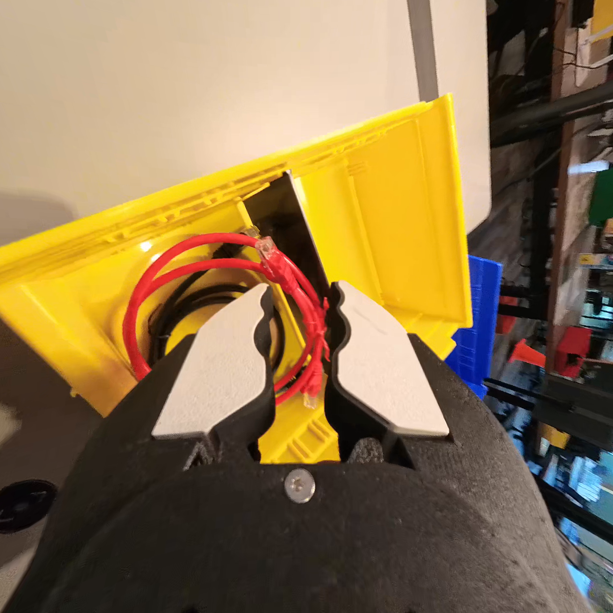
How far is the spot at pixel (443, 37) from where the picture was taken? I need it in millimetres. I'd estimate 327 millimetres.
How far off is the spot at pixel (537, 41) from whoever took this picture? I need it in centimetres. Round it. Its depth is about 104 centimetres.
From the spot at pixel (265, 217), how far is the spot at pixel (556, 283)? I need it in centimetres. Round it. Best guess: 182 centimetres.
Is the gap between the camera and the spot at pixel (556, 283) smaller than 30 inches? no
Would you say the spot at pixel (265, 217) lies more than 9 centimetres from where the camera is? yes
